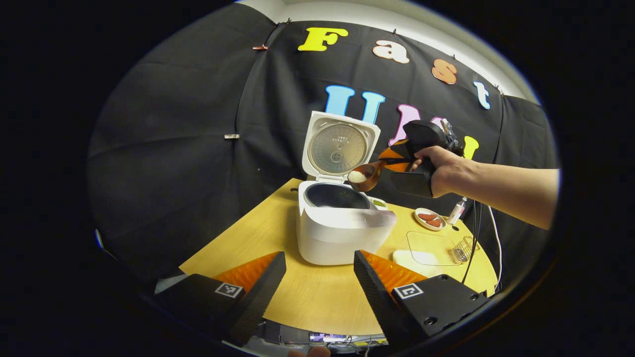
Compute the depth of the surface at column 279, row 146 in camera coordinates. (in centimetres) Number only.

90.9

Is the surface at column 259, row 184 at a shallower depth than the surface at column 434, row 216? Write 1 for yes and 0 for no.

0

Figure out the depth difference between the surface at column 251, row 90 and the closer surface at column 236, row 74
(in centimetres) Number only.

14.4

